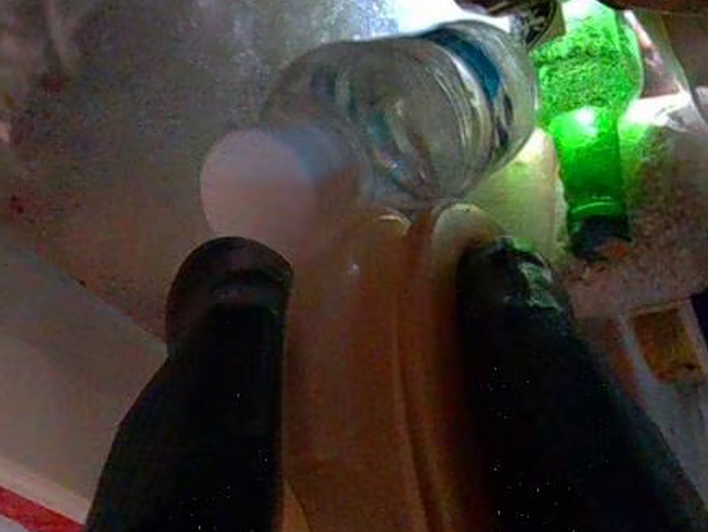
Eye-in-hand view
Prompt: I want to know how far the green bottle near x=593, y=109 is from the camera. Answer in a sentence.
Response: I'd say 13.0in.

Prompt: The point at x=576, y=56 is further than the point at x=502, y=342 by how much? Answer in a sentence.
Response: The gap is 9.7in.

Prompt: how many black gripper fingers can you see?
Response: Two.

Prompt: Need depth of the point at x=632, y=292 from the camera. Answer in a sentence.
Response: It's 13.3in away.

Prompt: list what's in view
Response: A clear plastic bottle with a white cap, a green bottle and black gripper fingers.

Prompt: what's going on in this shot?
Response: A gripper with two black fingers is pointed at a clear plastic bottle with a white cap, with a green bottle off to the right.

